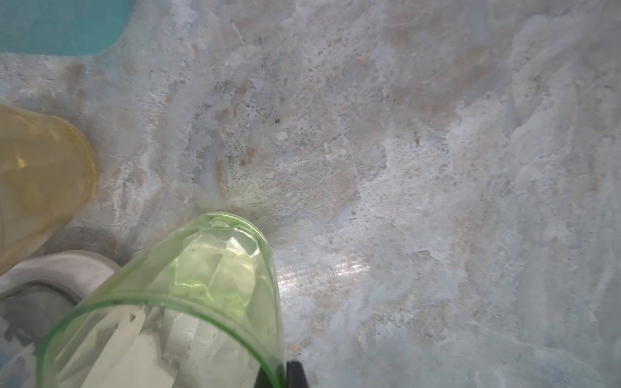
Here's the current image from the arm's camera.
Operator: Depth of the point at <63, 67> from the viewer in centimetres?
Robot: Close to 15.0 centimeters.
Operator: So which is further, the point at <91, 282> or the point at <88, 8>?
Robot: The point at <91, 282> is farther.
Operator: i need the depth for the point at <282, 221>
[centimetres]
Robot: It's about 17.9 centimeters away.
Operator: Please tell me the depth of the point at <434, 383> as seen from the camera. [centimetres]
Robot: The camera is 21.5 centimeters from the point at <434, 383>.
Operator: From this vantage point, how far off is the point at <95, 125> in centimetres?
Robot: The depth is 15.7 centimeters.
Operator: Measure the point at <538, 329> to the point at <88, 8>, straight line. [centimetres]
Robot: roughly 30.5 centimeters
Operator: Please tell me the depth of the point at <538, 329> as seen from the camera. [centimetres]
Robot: Roughly 21.1 centimeters from the viewpoint.
